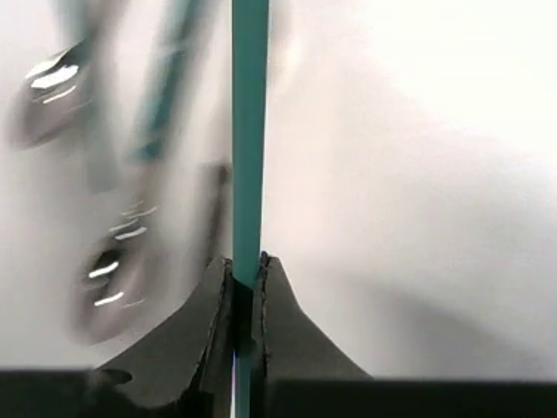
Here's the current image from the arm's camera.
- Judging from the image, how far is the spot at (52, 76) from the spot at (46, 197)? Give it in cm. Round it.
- Roughly 7cm.
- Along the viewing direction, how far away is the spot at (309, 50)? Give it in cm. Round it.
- Depth: 25cm.
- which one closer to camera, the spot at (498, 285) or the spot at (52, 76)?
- That would be the spot at (498, 285).
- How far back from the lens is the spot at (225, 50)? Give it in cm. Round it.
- Estimated at 27cm.
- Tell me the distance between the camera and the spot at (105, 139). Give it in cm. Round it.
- 31cm from the camera.
